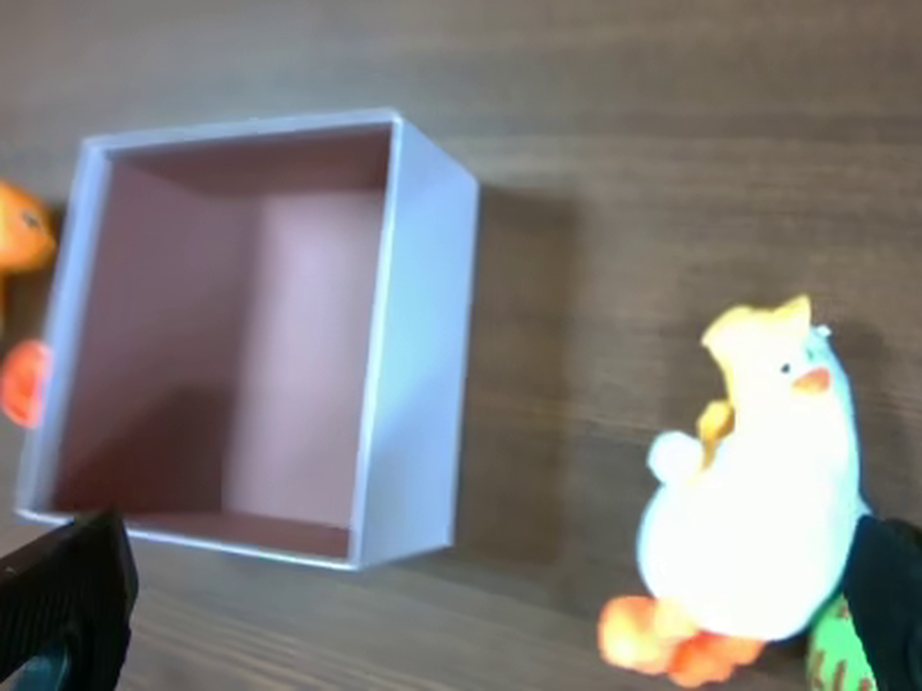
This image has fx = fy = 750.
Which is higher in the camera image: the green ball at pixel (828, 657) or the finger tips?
The finger tips
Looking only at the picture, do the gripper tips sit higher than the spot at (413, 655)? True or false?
True
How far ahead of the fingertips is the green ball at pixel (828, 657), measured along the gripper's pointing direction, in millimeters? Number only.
118
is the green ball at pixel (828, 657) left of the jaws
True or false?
False
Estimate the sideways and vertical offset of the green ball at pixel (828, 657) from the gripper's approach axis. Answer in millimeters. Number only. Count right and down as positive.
116, 170
